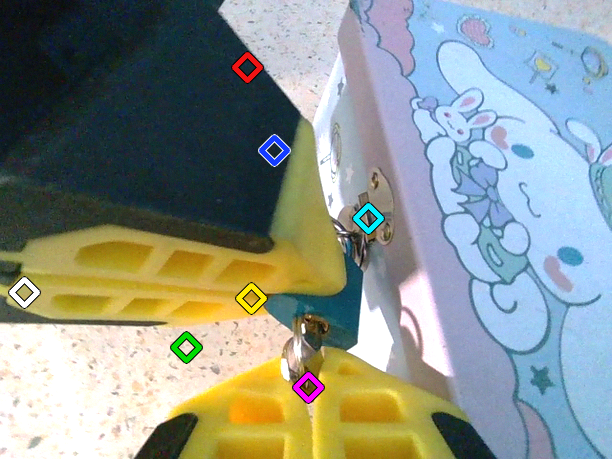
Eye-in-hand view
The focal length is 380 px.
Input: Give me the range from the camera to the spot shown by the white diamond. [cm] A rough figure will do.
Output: Around 6 cm.
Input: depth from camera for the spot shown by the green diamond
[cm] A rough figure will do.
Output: Around 17 cm.
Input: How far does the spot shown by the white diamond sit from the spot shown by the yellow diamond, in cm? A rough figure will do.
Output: Around 4 cm.
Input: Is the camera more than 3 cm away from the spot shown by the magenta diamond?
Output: Yes.
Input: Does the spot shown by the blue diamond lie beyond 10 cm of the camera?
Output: No.
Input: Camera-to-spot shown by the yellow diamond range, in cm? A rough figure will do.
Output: Around 9 cm.
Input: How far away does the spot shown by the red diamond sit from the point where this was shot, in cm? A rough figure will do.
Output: Around 7 cm.
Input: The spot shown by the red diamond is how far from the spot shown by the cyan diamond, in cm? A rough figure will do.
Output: Around 6 cm.
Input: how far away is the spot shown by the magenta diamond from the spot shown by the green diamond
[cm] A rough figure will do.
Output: Around 11 cm.
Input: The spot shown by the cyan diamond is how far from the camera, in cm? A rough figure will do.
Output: Around 11 cm.
